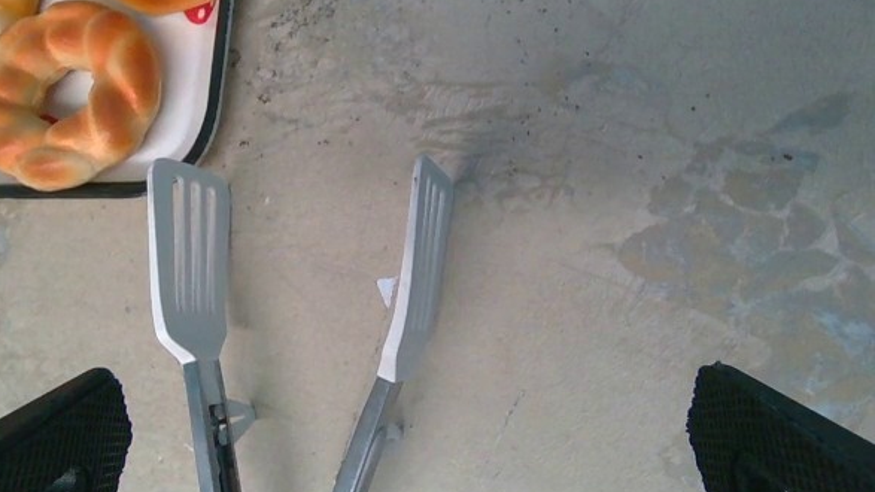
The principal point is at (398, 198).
Tell me where the doughnut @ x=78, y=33 is, measured from the fingertips: x, y, z in centimetres, camera axes x right, y down, z forward.
(-16.9, -11.9, 20.8)
